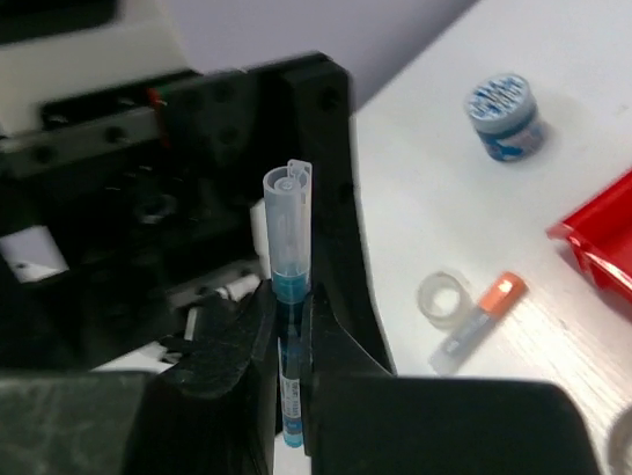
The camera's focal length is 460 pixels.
Input: I need to know which is nearer the camera, the point at (427,180) or the point at (500,212). Answer in a sentence.
Output: Measured from the camera, the closer of the point at (427,180) and the point at (500,212) is the point at (500,212).
Input: what is distance between the blue pen located at (291,294) and the point at (6,365)
Answer in a sentence. If something is missing from the image, reply 'null'.
Output: The vector from the blue pen located at (291,294) to the point at (6,365) has a length of 7.9 cm.
Input: At what distance from the camera does the point at (443,20) appear? Answer in a sentence.
Output: The point at (443,20) has a depth from the camera of 71.4 cm.
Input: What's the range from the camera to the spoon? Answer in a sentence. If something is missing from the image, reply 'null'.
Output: null
